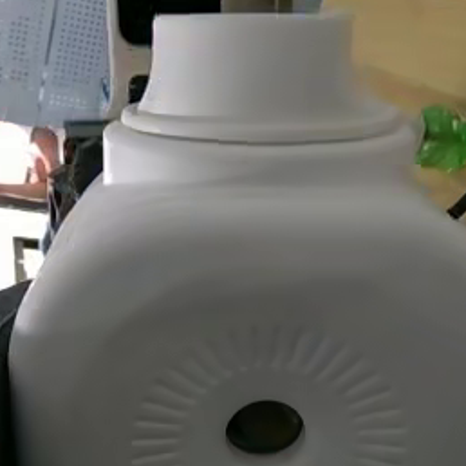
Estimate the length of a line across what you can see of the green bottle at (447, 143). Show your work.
Physical size ≈ 4.4 cm
Edges: (444, 170), (452, 107)
Size in the image = √((452 - 444)² + (170 - 107)²) = 64 px
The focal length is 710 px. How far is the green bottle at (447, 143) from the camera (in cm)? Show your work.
Depth = focal length × physical size / size in the image = 710 × 4.4 / 64 = 48.8 cm
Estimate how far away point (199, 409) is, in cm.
7.5
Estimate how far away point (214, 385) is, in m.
0.074
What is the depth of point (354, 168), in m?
0.073
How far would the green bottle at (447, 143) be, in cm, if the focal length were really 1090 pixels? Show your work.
Depth = focal length × physical size / size in the image = 1090 × 4.4 / 64 = 74.9 cm
